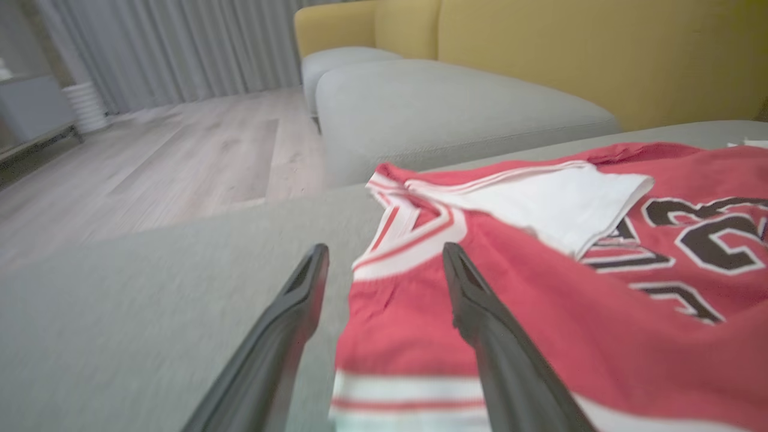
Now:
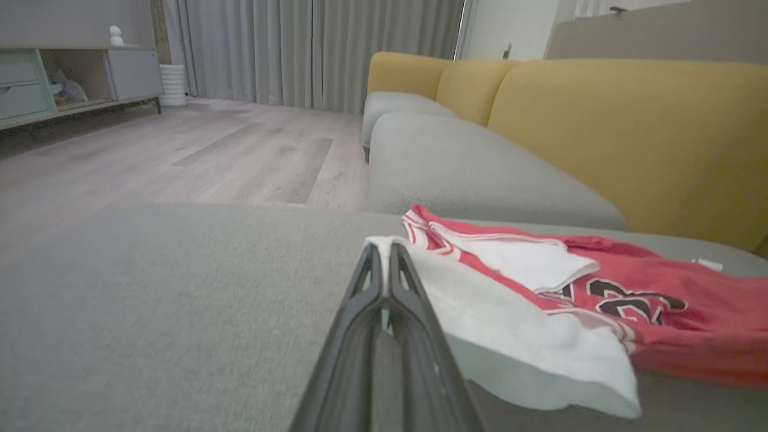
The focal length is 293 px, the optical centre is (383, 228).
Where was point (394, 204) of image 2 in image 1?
[357, 170]
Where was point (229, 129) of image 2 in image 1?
[162, 138]
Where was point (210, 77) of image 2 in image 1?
[125, 87]
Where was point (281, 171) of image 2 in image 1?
[229, 168]
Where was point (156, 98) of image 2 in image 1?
[72, 128]
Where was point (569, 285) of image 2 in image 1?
[624, 220]
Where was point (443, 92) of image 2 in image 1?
[381, 36]
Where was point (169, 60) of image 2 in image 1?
[72, 80]
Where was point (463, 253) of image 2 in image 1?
[468, 214]
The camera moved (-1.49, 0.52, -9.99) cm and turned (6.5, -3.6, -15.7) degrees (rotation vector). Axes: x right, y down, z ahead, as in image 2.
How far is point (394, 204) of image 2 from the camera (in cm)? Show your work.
Match in image 1: (357, 170)
Lens distortion: small
With the camera's turn undone = (357, 170) rotated by (-6.5, 3.6, 15.7) degrees = (387, 201)
Parallax in x = 387 - 394 = -7 px, too small to triangulate
Depth: about 60.6 cm
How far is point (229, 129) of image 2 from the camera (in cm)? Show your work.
Match in image 1: (162, 138)
Lens distortion: small
With the camera's turn undone = (162, 138) rotated by (-6.5, 3.6, 15.7) degrees = (222, 127)
Parallax in x = 222 - 229 = -7 px, too small to triangulate
Depth: about 215.9 cm
